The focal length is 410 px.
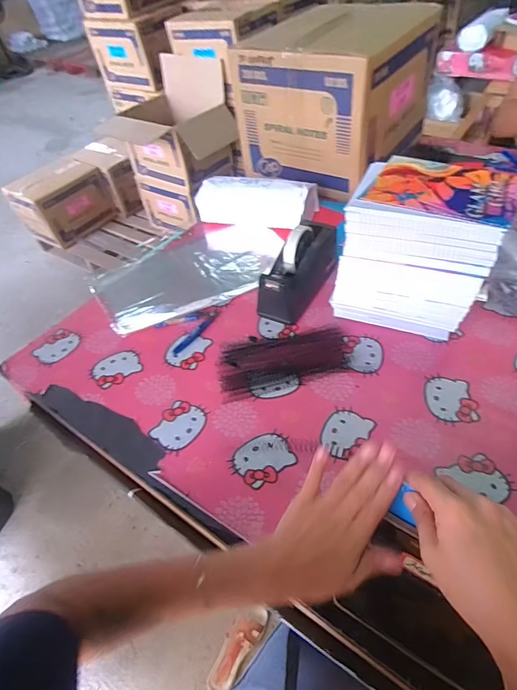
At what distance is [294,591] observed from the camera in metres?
0.373

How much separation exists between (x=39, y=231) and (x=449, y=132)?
2.399 m

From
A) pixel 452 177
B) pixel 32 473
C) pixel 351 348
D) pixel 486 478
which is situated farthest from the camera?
pixel 32 473

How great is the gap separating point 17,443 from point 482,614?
6.160ft

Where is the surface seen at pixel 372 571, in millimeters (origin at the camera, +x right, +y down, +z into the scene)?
(106, 210, 367)

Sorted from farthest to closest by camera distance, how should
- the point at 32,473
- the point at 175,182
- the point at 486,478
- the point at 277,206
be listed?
the point at 175,182, the point at 32,473, the point at 277,206, the point at 486,478

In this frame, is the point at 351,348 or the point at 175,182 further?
the point at 175,182

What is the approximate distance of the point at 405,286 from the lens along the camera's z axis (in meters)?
0.611

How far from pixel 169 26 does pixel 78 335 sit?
2.158 meters

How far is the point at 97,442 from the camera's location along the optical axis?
0.635 m

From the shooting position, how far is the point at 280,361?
2.278 feet

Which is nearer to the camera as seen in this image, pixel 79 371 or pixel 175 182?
pixel 79 371

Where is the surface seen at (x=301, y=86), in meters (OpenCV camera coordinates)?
(0.096, -0.564, 0.921)

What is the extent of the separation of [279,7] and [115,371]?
2305 millimetres

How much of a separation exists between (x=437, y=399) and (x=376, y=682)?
0.366 m

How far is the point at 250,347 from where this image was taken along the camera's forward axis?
2.385 feet

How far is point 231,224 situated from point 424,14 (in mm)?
653

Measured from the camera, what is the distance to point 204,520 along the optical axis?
1.718ft

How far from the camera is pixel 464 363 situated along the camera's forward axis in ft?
2.123

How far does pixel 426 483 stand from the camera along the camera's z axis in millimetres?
347

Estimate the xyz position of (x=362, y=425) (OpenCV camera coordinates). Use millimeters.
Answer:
(154, 119, 593)

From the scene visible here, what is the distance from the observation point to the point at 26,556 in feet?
4.890
